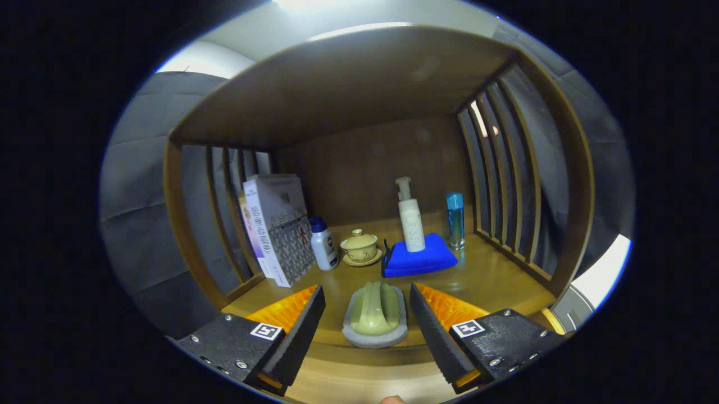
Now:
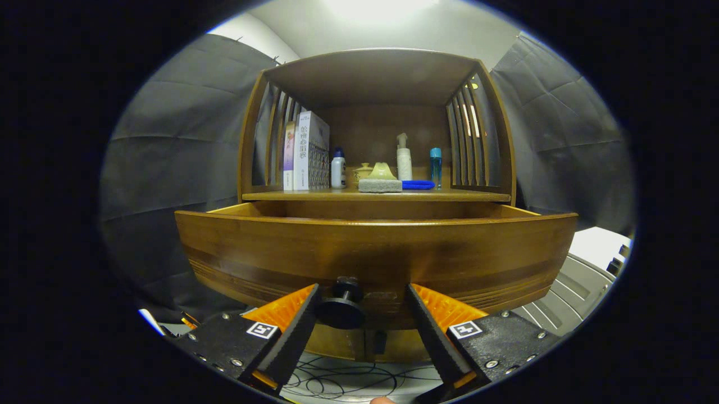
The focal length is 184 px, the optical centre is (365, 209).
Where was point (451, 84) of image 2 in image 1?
[469, 85]
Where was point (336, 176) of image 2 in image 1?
[321, 258]
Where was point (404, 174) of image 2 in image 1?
[413, 239]
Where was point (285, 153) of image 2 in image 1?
[250, 236]
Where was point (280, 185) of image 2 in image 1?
[259, 276]
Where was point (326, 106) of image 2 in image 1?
[292, 141]
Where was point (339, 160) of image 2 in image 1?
[320, 237]
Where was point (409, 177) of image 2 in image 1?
[420, 243]
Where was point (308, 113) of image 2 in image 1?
[252, 184]
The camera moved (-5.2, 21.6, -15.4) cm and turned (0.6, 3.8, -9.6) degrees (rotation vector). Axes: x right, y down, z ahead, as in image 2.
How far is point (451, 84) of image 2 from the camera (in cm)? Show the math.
In image 1: (469, 85)
Lens distortion: too large to triangulate
Estimated depth ≈ 38.3 cm
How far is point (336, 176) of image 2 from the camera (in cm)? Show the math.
In image 1: (321, 258)
Lens distortion: too large to triangulate
Estimated depth ≈ 52.2 cm
